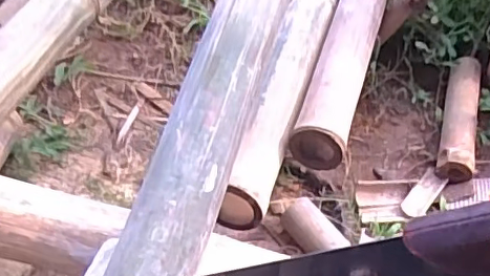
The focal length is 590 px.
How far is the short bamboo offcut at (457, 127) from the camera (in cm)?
94.2
